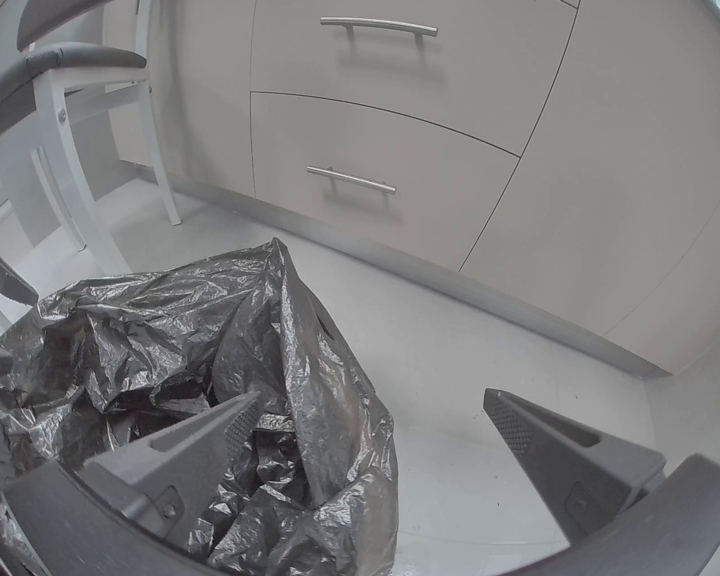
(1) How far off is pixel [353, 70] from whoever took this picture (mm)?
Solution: It's roughly 250 millimetres from the lens.
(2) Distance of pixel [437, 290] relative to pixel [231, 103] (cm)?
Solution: Looks like 60.1 centimetres.
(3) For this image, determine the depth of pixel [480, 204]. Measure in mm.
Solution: Approximately 316 millimetres.
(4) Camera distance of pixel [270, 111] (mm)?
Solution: About 330 millimetres from the camera.
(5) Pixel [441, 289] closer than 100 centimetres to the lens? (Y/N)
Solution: Y
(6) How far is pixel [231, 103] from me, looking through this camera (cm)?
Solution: Maybe 33.7 centimetres.
